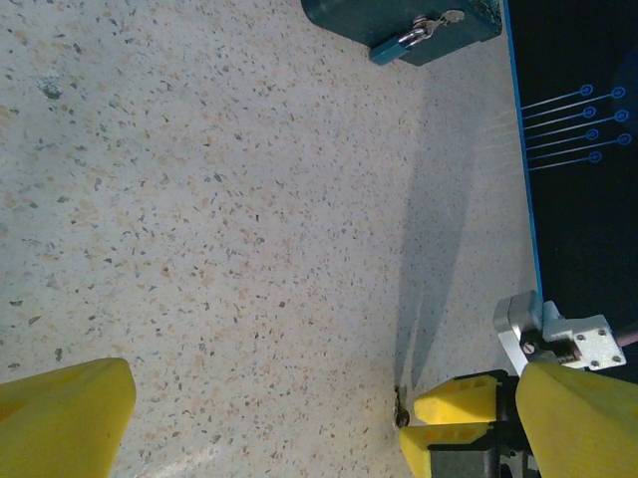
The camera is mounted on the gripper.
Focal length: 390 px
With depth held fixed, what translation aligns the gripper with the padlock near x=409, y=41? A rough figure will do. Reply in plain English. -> Lining up the fingers on the padlock near x=409, y=41 means moving them 61 mm to the right and 73 mm up.
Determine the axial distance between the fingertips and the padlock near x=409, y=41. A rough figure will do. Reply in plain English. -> Counting only the direction the gripper points, the padlock near x=409, y=41 is ahead of the jaw tips by 257 mm.
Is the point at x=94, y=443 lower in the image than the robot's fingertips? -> Yes.
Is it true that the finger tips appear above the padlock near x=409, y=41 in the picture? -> No.
